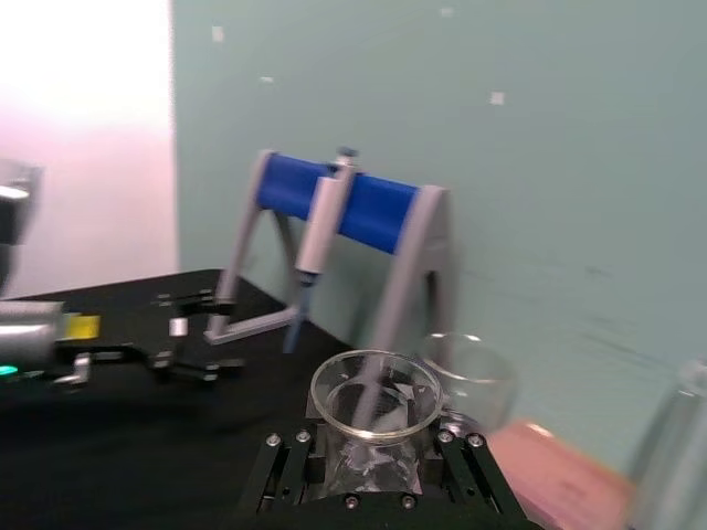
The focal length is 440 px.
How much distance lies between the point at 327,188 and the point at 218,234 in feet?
1.825

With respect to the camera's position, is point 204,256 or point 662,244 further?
point 204,256

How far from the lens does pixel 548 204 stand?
41.0cm

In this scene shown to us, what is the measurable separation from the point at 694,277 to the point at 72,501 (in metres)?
0.531

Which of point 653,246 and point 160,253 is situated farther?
point 160,253

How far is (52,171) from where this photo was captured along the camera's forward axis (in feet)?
2.989

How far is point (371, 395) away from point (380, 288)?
43.5 centimetres

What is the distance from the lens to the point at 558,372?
16.81 inches

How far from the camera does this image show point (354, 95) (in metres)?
0.579

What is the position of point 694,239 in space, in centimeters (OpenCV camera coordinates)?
(26.5, -2.0, 33.2)

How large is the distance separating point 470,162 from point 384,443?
0.387 meters

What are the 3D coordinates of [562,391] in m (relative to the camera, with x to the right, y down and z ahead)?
(0.210, 0.125, 0.427)

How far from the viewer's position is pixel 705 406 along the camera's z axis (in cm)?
33.2

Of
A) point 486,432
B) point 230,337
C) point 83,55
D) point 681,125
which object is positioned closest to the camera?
point 681,125

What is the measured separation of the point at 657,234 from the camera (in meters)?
0.348

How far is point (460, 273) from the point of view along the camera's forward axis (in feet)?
1.629

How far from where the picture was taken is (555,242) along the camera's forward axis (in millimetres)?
411

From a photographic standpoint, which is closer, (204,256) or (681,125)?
(681,125)

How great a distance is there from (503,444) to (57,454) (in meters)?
0.414

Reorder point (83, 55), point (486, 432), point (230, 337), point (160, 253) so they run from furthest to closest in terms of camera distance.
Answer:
point (160, 253) → point (83, 55) → point (230, 337) → point (486, 432)

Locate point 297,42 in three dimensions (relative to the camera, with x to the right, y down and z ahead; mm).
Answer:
(-79, -334, 648)

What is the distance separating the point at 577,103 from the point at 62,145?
3.179 feet

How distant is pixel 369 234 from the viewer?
445mm
